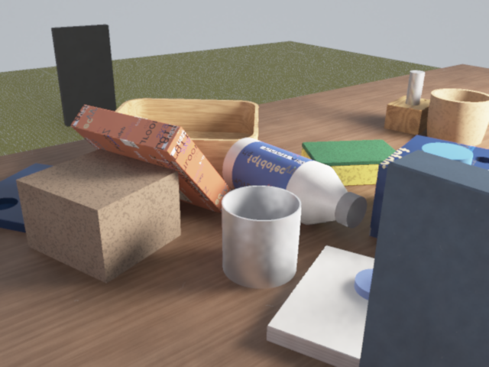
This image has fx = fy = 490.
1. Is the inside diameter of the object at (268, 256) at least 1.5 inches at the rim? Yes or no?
yes
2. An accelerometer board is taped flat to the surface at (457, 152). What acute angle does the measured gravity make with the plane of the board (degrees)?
about 90 deg
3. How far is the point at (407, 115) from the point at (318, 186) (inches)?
about 13.9 inches
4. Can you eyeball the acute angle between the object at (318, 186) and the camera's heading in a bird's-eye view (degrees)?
about 43 deg
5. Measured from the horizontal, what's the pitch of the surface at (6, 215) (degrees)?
about 2 deg
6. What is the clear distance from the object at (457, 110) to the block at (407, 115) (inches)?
about 0.2 inches
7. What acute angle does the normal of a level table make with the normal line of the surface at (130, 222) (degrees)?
about 90 deg
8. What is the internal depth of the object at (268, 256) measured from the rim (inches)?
about 2.1 inches
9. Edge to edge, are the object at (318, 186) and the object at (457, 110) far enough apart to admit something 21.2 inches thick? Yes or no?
no
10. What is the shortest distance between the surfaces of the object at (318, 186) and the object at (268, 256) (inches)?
about 1.4 inches
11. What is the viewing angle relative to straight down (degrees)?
about 66 deg
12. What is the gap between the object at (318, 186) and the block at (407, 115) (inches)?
about 11.3 inches
